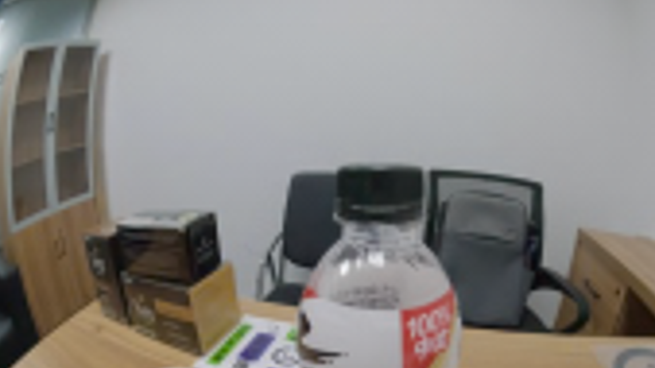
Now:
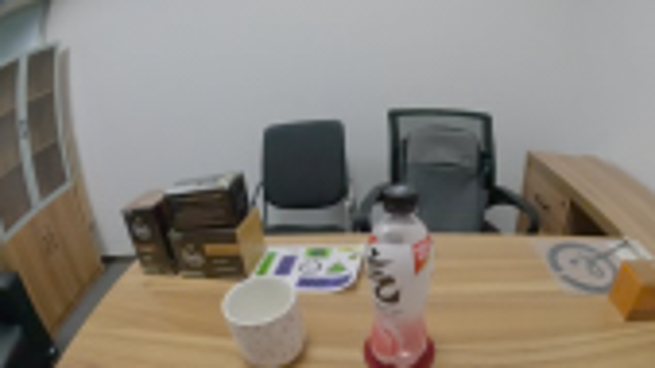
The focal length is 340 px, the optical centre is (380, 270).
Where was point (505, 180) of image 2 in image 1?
[552, 260]
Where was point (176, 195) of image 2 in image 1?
[129, 228]
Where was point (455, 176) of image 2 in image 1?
[497, 251]
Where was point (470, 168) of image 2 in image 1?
[515, 244]
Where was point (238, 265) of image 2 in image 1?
[191, 335]
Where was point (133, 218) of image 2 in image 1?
[92, 247]
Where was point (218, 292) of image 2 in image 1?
[165, 364]
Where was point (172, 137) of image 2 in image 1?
[198, 169]
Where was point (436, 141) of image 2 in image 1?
[479, 209]
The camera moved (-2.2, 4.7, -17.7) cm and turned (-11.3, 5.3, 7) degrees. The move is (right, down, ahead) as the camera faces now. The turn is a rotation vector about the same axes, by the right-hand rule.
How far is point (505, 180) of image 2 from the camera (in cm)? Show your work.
In image 1: (552, 260)
Lens distortion: too large to triangulate
Depth ~ 169.8 cm
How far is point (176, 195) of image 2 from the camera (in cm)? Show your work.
In image 1: (129, 228)
Lens distortion: too large to triangulate
Depth ~ 46.8 cm
